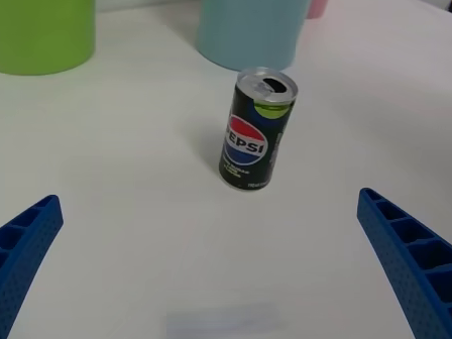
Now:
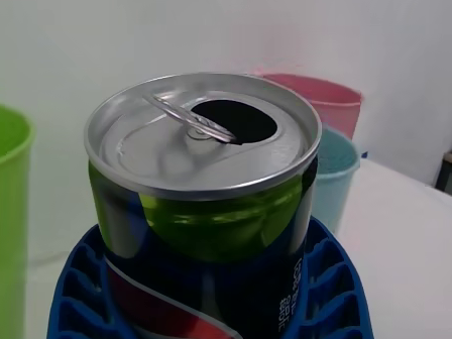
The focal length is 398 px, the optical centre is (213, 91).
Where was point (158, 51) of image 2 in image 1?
out of view
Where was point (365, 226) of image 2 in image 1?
[356, 16]
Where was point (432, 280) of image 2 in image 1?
[400, 46]
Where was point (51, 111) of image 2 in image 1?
out of view
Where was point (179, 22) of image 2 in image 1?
out of view
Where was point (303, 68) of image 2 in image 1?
out of view
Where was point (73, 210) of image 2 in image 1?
out of view
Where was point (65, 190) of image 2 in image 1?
out of view
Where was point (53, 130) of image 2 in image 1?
out of view
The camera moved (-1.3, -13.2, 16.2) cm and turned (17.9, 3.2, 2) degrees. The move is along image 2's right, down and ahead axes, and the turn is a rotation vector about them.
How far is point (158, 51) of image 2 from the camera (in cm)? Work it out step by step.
Same point in image 1: out of view, so can't triangulate
Depth by eye ~ 50.8 cm
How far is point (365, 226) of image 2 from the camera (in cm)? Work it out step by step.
Same point in image 1: (356, 16)
Lens distortion: small
With the camera's turn undone = (356, 16) rotated by (-17.9, -3.2, -2) degrees = (329, 137)
Parallax in y = 137 - 226 = -89 px
Pixels from centre = 137 - 91 = 46 px
Depth = (focal length * move down - pixels from centre * move ahead) / parallax = (398 * (-13.2) - 46 * 16.2) / (-89) = (-5253.6 - 745.2) / (-89) = -5998.8 / (-89) = 67.4 cm
